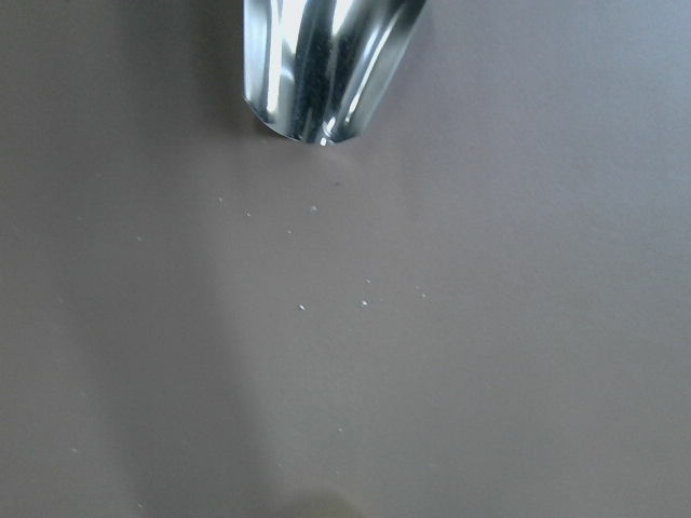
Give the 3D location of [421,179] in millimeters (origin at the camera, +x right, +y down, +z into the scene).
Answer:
(46, -48, 306)

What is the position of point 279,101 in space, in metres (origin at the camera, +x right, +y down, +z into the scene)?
(-0.039, -0.089, 0.284)

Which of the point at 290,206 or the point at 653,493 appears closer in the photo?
the point at 290,206

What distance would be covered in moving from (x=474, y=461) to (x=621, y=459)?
10.6 centimetres

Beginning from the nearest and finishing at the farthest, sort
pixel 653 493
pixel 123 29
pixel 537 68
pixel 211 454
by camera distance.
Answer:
1. pixel 123 29
2. pixel 537 68
3. pixel 211 454
4. pixel 653 493

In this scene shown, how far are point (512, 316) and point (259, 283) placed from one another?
164 mm

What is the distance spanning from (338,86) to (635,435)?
1.017 ft

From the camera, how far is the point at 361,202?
1.003 ft

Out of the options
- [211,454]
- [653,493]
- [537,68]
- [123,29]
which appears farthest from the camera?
[653,493]

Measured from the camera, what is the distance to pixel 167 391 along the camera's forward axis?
31.7 cm

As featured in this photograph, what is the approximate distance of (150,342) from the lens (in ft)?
1.020

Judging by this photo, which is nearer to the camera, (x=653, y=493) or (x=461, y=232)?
(x=461, y=232)

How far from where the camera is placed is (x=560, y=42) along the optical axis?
11.74 inches

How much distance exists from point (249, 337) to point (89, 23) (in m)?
0.202

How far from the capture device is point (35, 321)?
303 millimetres

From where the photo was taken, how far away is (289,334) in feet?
1.038

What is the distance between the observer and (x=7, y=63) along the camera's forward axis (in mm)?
277

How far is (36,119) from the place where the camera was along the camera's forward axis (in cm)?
28.3

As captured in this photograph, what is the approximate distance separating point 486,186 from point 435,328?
96mm

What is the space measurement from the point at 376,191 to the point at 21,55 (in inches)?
8.44

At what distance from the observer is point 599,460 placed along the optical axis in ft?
1.146

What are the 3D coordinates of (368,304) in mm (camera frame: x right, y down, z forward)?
(14, 30, 317)

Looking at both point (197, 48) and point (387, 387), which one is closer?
point (197, 48)
